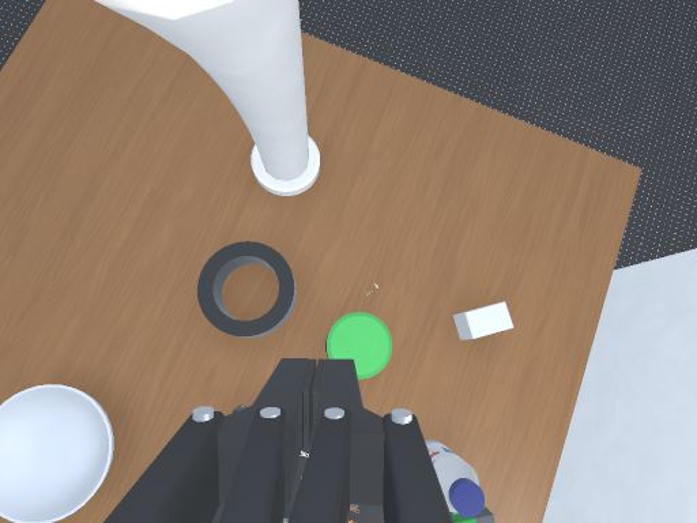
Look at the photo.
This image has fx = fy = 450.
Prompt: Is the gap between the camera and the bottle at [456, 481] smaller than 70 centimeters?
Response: yes

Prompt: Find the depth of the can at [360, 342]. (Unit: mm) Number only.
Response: 443

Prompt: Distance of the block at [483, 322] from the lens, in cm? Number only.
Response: 52.6

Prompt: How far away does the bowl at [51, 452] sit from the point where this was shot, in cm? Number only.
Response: 51.4

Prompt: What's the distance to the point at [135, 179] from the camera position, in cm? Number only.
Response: 58.5

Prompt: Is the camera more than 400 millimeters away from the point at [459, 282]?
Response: yes

